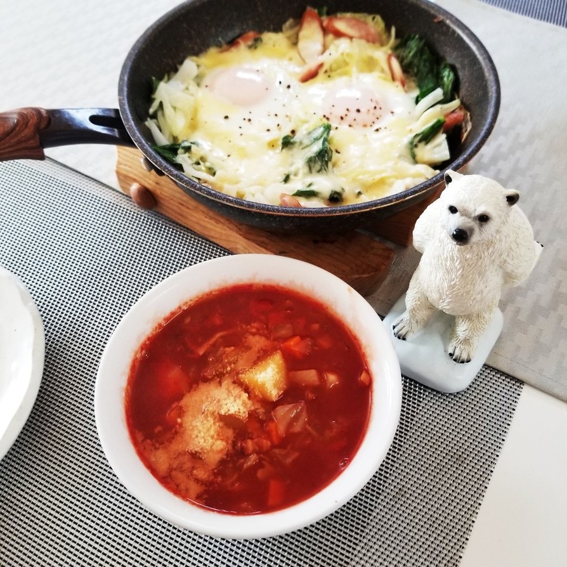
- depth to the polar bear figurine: 32.8 centimetres
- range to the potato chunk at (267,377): 34.1 centimetres
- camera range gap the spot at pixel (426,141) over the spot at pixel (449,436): 5.5 centimetres
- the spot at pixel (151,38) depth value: 43.1 centimetres
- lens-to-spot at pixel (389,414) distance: 32.6 centimetres
